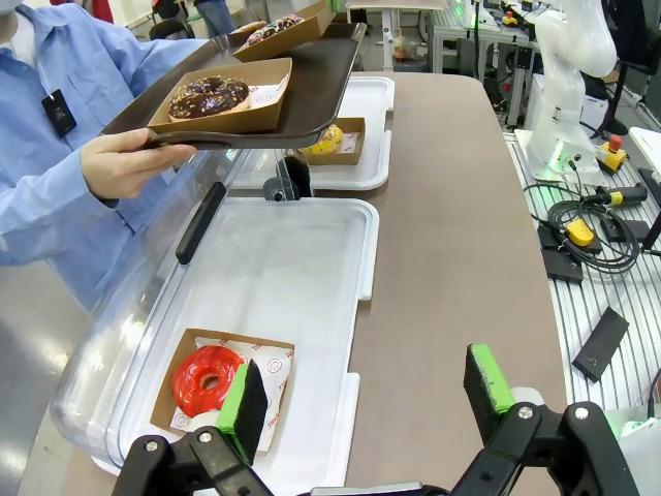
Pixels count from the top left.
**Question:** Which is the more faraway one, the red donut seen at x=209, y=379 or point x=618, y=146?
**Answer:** Point x=618, y=146.

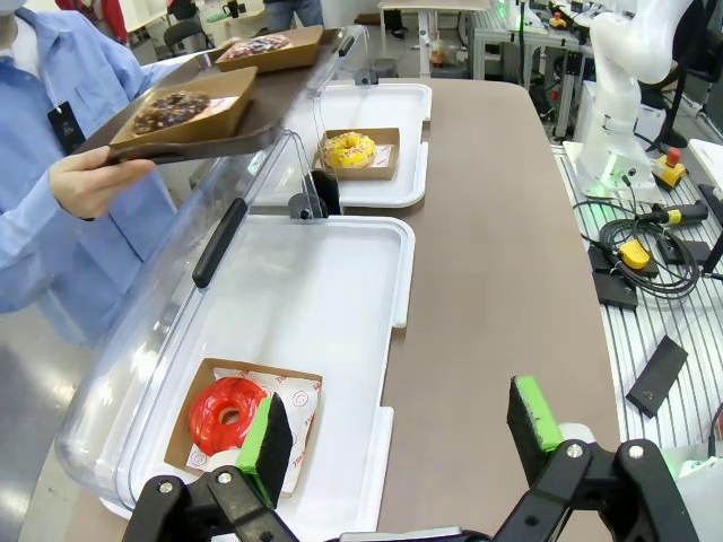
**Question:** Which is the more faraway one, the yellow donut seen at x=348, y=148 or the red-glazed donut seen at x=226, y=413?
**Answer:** The yellow donut.

